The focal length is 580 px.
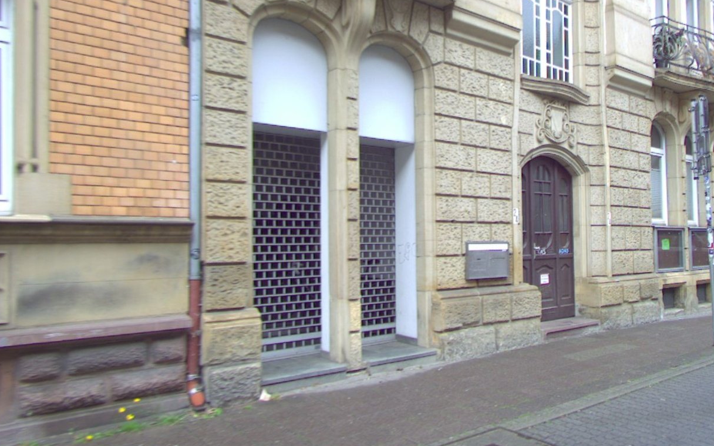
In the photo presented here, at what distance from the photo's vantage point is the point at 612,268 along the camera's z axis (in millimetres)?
9114

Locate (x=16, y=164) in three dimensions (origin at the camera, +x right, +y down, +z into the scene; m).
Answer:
(-2.52, -0.42, 4.53)

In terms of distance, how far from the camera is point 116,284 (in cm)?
481

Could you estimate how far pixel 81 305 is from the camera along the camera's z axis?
4654 mm

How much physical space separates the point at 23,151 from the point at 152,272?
128cm

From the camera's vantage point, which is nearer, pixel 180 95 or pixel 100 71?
pixel 100 71

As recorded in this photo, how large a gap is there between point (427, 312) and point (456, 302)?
0.37 meters

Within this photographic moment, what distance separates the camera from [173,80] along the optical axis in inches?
202

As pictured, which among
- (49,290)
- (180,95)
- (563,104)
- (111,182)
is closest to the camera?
(49,290)

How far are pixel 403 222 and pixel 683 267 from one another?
21.3ft

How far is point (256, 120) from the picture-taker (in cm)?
585

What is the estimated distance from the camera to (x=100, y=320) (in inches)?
185

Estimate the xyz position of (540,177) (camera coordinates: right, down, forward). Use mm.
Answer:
(2831, -672, 8798)

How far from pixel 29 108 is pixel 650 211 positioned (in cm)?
936

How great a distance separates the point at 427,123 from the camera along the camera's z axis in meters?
6.96

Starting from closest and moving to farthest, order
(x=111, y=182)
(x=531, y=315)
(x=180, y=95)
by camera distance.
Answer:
(x=111, y=182) → (x=180, y=95) → (x=531, y=315)

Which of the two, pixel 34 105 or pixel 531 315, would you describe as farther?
pixel 531 315

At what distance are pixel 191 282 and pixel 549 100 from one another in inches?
231

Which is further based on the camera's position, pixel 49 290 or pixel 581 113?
pixel 581 113

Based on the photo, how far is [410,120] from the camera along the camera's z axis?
7.04 meters

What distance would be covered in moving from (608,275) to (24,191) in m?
8.01

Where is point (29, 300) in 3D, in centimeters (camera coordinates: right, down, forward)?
(-239, 55, 445)

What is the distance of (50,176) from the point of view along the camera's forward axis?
4542 millimetres
